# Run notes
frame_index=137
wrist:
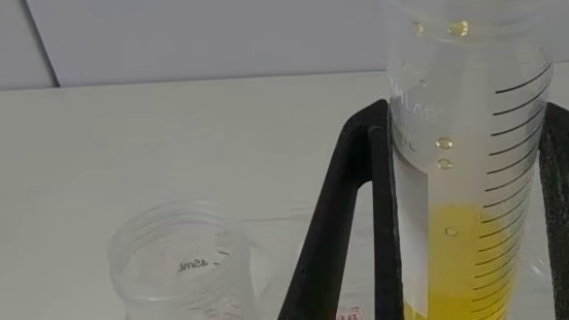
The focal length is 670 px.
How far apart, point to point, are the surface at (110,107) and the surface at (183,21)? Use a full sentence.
The surface at (183,21) lies at a distance from the surface at (110,107) of about 6.7 cm.

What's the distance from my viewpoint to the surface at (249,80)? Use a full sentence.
In this image, the depth of the surface at (249,80) is roughly 41.7 cm.

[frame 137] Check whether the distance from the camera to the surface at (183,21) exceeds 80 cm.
No.

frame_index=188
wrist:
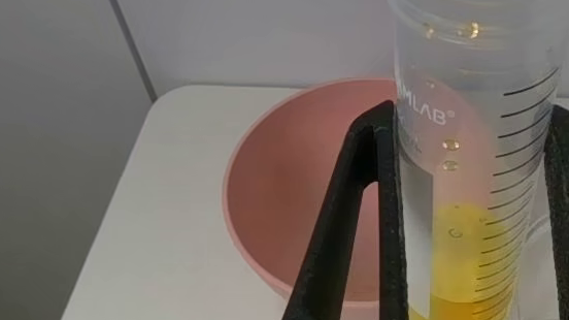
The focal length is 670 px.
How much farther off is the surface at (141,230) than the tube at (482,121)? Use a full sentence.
Measured from the camera, the surface at (141,230) sits behind the tube at (482,121) by 34.8 cm.

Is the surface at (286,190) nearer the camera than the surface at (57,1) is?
Yes.

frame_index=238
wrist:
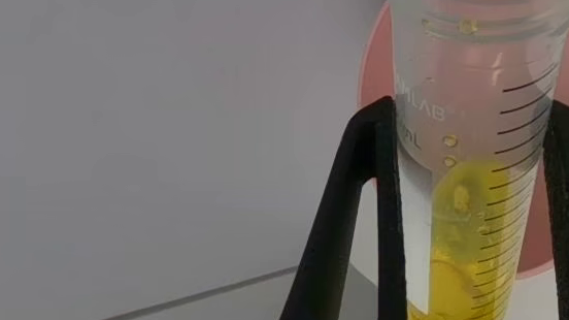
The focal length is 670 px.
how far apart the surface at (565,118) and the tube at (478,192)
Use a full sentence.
The vector from the surface at (565,118) to the tube at (478,192) has a length of 2.1 cm.

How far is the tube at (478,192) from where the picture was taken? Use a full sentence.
Looking through the camera, the tube at (478,192) is about 11.9 cm away.

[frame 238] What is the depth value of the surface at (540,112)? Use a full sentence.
The camera sees the surface at (540,112) at a depth of 11.0 cm.

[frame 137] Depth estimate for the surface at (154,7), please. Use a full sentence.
The surface at (154,7) lies at roughly 38.2 cm from the camera.

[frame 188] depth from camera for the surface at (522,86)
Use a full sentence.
The photo places the surface at (522,86) at a depth of 10.2 cm.

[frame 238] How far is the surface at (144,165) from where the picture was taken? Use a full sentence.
From the lens, the surface at (144,165) is about 37.1 cm away.

